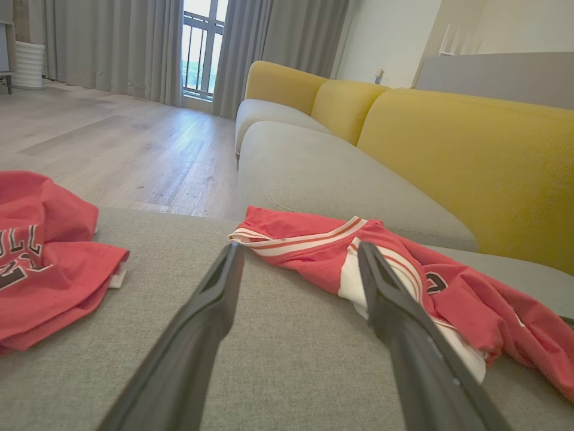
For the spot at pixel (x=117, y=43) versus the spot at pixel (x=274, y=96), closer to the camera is the spot at pixel (x=274, y=96).
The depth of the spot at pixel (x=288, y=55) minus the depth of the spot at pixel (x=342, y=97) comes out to 1.36 meters.
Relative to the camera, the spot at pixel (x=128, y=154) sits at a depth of 1.62 meters.
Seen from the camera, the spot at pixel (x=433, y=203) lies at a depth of 0.81 meters.
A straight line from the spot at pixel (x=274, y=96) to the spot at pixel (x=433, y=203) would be 2.16 meters long.
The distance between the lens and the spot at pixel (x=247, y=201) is 0.72 meters.
